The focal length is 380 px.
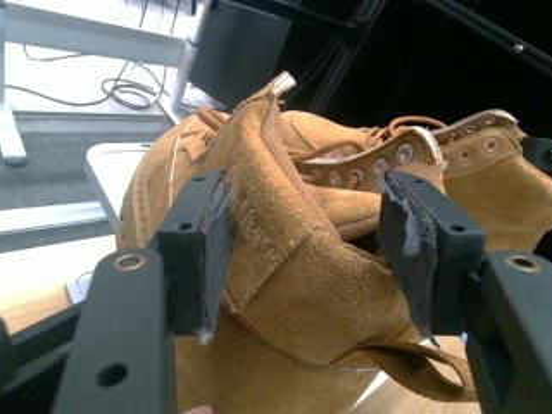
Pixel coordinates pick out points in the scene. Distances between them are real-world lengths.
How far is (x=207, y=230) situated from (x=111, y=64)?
91.21 inches

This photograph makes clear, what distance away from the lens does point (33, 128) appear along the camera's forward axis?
1450mm

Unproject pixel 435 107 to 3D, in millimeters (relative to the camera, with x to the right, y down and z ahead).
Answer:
(589, -366, 1368)

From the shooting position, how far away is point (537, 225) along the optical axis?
0.853 ft

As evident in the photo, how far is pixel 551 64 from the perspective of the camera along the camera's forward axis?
1033mm

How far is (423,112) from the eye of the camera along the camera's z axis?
4.620 ft

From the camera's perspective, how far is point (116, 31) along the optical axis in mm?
1557

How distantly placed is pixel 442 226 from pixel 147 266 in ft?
0.20

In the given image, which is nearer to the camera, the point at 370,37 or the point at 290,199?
the point at 290,199

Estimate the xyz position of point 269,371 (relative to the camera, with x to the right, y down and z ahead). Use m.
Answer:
(-0.002, 0.050, 0.112)

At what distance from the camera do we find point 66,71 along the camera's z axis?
1.83m

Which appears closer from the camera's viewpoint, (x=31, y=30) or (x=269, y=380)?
(x=269, y=380)

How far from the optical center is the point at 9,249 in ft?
3.51

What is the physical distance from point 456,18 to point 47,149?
1504mm

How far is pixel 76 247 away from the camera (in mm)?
424

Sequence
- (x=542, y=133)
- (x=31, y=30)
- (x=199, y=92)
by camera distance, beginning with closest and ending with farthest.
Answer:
1. (x=542, y=133)
2. (x=31, y=30)
3. (x=199, y=92)

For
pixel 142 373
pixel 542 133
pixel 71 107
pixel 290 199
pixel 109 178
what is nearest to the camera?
pixel 142 373

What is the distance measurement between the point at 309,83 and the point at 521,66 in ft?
2.58

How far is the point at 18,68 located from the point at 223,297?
2.04 metres

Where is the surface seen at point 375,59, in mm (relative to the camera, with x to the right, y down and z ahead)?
(396, -587, 1481)

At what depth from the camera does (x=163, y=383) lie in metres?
0.05

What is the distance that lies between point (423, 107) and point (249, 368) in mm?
1472

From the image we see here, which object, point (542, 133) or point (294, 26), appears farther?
point (294, 26)
